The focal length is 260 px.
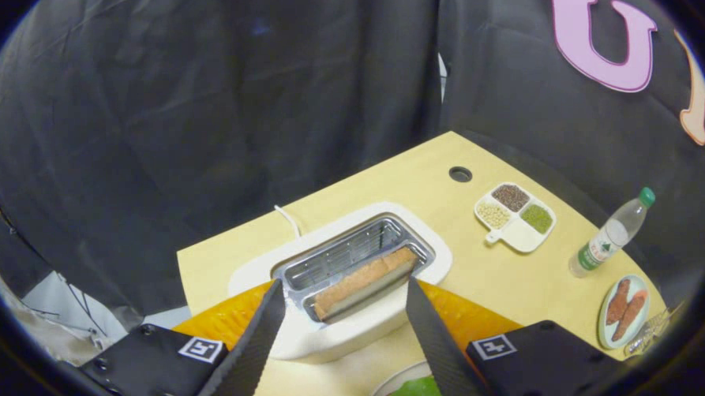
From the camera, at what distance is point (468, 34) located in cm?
49.7

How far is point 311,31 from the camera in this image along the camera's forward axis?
0.477 meters

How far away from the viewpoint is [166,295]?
857 millimetres

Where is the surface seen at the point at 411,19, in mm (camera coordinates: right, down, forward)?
(156, -532, 507)

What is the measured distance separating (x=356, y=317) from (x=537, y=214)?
0.440 m

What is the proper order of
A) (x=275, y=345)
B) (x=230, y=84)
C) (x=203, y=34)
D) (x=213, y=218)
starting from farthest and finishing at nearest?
(x=213, y=218)
(x=230, y=84)
(x=203, y=34)
(x=275, y=345)

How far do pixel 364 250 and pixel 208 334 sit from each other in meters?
0.204

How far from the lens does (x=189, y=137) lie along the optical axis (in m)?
0.526

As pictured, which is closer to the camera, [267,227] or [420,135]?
[267,227]

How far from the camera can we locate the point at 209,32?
1.221 feet

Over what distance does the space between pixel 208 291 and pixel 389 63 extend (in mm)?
737

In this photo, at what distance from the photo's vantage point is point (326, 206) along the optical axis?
520 millimetres

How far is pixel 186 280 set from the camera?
0.386 metres

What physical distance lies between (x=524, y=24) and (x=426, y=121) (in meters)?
0.478

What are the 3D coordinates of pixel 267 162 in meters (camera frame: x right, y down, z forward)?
(-0.238, -0.113, 0.687)

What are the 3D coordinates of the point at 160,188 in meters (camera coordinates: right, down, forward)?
(-0.525, -0.023, 0.568)

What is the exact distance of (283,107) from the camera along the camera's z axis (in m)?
0.598

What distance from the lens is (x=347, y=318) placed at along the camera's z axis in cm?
18.8

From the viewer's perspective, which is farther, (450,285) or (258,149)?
(258,149)

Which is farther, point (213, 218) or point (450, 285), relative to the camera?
point (213, 218)

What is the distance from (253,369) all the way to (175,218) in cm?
76.1

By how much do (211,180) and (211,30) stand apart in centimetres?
44.8

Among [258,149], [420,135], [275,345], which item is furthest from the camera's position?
[420,135]
